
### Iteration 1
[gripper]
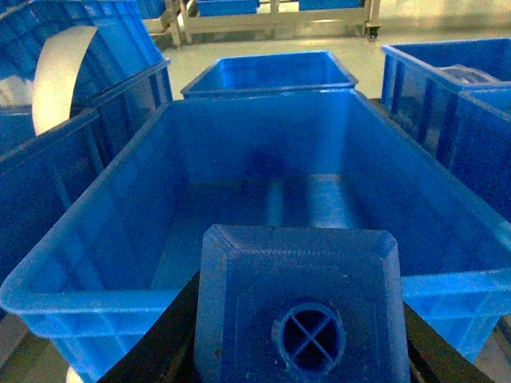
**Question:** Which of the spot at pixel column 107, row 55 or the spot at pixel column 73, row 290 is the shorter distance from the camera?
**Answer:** the spot at pixel column 73, row 290

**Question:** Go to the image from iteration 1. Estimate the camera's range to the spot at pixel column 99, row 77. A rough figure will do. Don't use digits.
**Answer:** sixty-one centimetres

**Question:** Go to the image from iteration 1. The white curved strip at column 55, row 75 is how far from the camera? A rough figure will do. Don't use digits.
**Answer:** fifty centimetres


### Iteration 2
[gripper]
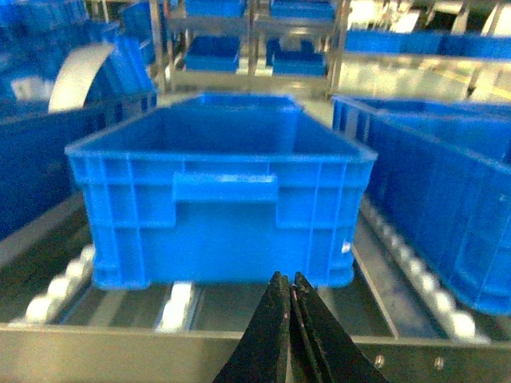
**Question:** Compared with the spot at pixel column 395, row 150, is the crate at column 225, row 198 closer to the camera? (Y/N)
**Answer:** Y

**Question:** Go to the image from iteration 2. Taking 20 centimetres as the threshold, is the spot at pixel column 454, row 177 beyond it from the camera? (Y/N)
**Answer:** Y

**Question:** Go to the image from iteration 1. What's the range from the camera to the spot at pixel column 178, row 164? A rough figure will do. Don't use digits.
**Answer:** fifty-five centimetres

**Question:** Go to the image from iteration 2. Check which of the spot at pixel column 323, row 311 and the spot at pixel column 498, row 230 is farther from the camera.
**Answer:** the spot at pixel column 498, row 230

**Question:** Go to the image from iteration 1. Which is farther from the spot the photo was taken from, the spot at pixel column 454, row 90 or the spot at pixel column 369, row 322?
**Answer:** the spot at pixel column 454, row 90

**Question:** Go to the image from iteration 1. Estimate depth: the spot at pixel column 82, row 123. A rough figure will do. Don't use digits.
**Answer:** fifty centimetres

